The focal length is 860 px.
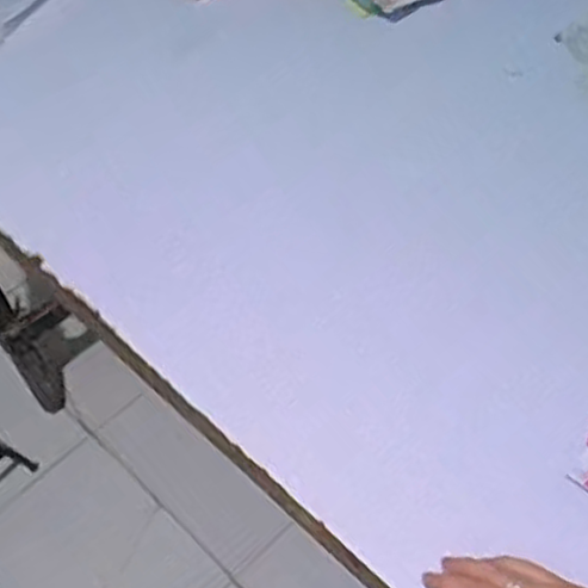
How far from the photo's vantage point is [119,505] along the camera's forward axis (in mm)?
1599

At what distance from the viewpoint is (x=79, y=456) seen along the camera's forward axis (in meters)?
1.644

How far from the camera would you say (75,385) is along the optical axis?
1.713 m

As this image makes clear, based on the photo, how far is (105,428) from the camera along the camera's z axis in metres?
1.653

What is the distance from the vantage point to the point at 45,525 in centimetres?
161.5
